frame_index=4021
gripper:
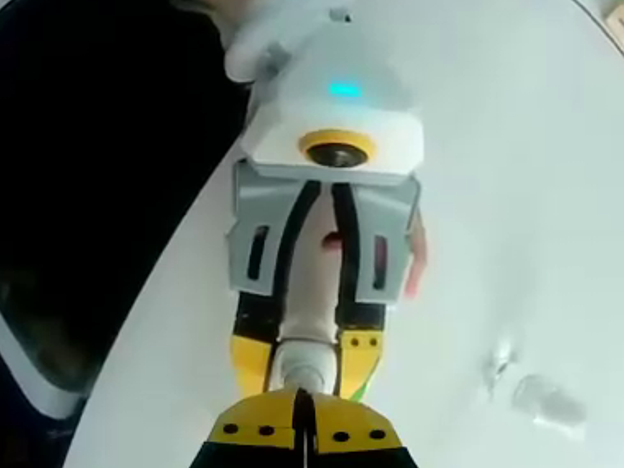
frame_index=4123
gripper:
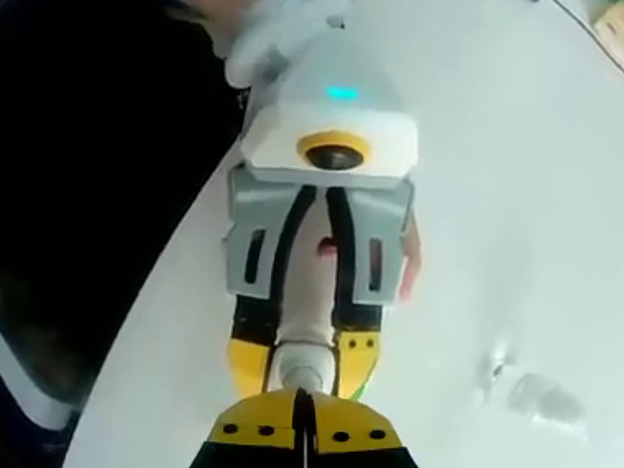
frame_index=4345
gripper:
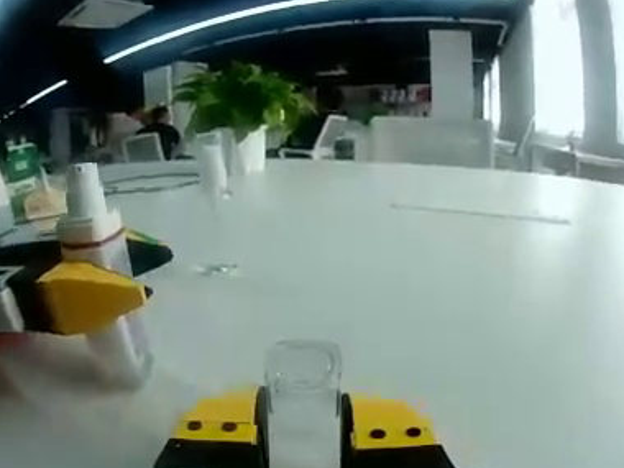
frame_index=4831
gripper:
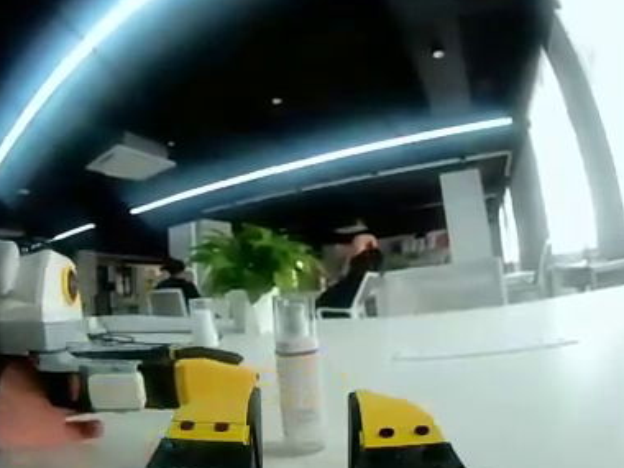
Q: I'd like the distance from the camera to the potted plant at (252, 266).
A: Looks like 92.4 cm.
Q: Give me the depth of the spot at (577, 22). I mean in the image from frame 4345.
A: 171.5 cm.
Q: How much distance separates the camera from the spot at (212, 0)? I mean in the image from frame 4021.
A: Its depth is about 22.0 cm.
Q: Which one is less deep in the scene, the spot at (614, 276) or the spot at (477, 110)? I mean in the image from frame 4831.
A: The spot at (614, 276) is in front.
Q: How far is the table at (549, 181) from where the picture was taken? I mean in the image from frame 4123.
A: 25.6 cm, roughly.
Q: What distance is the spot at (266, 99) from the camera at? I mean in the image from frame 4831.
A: The spot at (266, 99) sits about 308.9 cm away.
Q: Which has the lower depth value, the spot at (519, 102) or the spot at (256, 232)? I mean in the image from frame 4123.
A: It looks like the spot at (256, 232) is nearer.
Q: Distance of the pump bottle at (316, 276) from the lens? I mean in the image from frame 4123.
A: I'd estimate 23.9 cm.
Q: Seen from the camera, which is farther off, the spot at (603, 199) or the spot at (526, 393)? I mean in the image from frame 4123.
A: The spot at (603, 199), I'd say.
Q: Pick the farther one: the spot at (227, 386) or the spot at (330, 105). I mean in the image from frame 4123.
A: That would be the spot at (227, 386).
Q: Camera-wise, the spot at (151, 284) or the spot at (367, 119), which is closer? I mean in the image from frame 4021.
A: Should be the spot at (367, 119).
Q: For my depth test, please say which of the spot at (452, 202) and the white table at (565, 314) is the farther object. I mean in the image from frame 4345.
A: Probably the spot at (452, 202).
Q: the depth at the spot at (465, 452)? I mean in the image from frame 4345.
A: It's 11.5 cm away.
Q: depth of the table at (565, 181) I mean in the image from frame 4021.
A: About 24.7 cm from the camera.
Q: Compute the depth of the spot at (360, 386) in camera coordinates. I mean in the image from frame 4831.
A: That's 39.1 cm.
